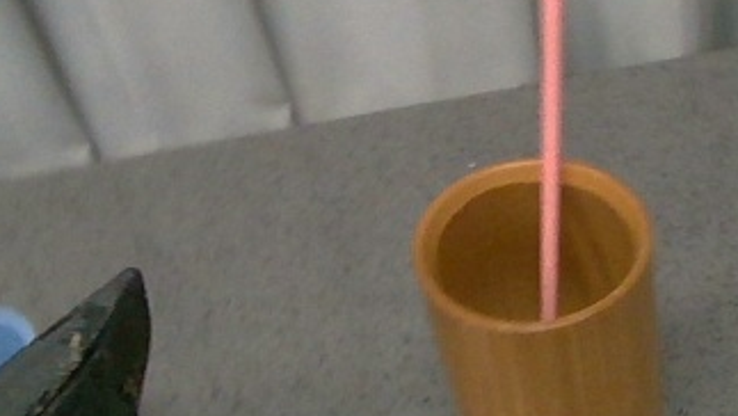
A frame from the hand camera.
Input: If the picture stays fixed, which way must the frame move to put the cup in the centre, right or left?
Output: right
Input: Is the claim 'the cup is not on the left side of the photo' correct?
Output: yes
